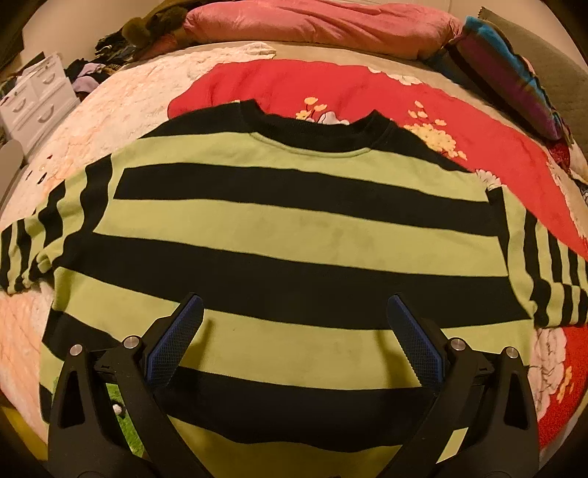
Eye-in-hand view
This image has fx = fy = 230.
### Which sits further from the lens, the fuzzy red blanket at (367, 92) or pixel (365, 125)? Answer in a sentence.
Of pixel (365, 125) and the fuzzy red blanket at (367, 92), the one with the larger depth is the fuzzy red blanket at (367, 92).

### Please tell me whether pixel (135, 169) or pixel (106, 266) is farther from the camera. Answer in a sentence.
As for pixel (135, 169) and pixel (106, 266), the farther away is pixel (135, 169).

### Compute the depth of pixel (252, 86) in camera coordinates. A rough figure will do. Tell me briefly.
Pixel (252, 86) appears at a camera distance of 26 centimeters.

